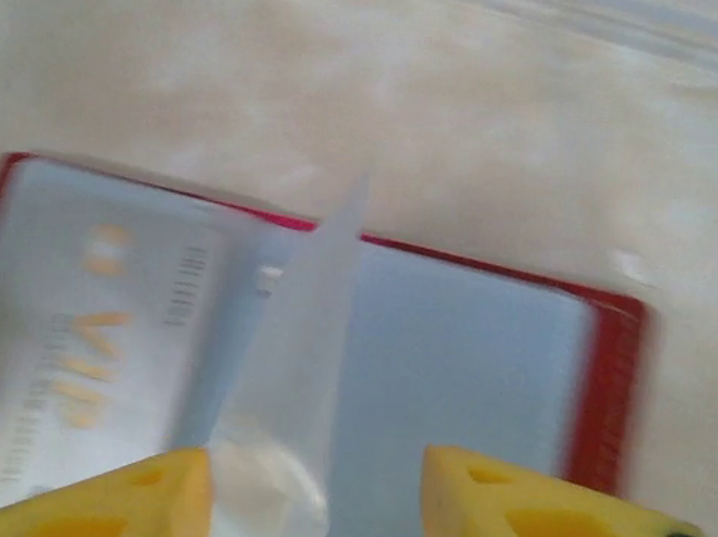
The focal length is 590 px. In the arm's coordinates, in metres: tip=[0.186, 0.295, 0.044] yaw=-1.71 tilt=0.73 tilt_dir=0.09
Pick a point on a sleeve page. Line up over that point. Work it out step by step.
Sleeve page: pixel (285, 367)
Going straight down, the gripper lands at: (347, 458)
Offset right in the image ≈ -0.013 m
Offset up in the image ≈ 0.019 m
Image right, in the arm's axes = (cos(yaw), sin(yaw)) = (cos(-1.71), sin(-1.71)) = (-0.139, -0.990)
Image up, in the arm's axes = (-sin(yaw), cos(yaw)) = (0.990, -0.139)
Move = offset right × image right + offset up × image up = -0.013 × (-0.139, -0.990) + 0.019 × (0.990, -0.139) = (0.021, 0.010) m
Goal = tip + move = (0.186, 0.295) + (0.021, 0.010) = (0.207, 0.305) m
Distance to move = √(0.021² + 0.010²) = 0.023 m
Lined up before moving (within 0.02 m)? 0.023 ≥ 0.02, so no
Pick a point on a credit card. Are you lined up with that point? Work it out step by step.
Credit card: pixel (91, 354)
Going straight down, the gripper lands at: (347, 458)
Offset right in the image ≈ -0.057 m
Offset up in the image ≈ 0.022 m
Image right, in the arm's axes = (cos(yaw), sin(yaw)) = (cos(-1.71), sin(-1.71)) = (-0.139, -0.990)
Image up, in the arm's axes = (-sin(yaw), cos(yaw)) = (0.990, -0.139)
Move = offset right × image right + offset up × image up = -0.057 × (-0.139, -0.990) + 0.022 × (0.990, -0.139) = (0.030, 0.053) m
Goal = tip + move = (0.186, 0.295) + (0.030, 0.053) = (0.216, 0.348) m
Distance to move = √(0.030² + 0.053²) = 0.061 m
Lined up (within 0.02 m)? 0.061 ≥ 0.02, so no
